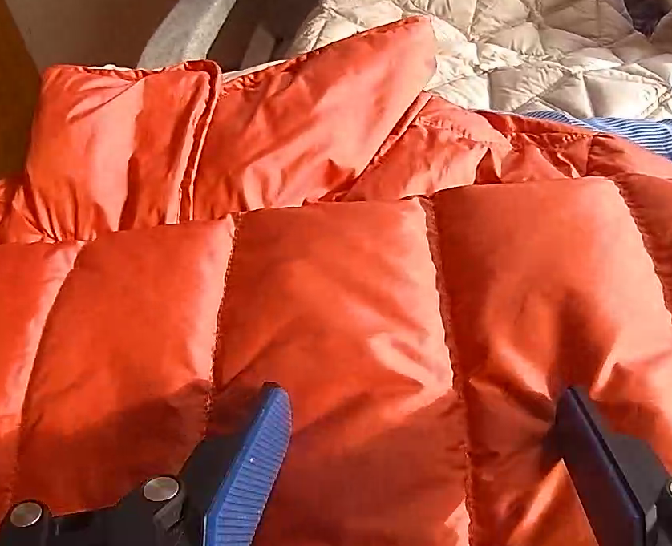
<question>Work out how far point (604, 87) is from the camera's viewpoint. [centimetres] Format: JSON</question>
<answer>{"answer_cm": 38.4}</answer>
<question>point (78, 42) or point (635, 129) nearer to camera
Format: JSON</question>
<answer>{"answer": "point (635, 129)"}</answer>
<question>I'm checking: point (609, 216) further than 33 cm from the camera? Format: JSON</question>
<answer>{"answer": false}</answer>
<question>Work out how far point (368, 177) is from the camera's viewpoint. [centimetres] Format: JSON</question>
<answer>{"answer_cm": 19.6}</answer>
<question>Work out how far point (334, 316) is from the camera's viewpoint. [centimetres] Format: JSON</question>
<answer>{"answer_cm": 13.9}</answer>
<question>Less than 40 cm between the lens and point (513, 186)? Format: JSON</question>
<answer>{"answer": true}</answer>
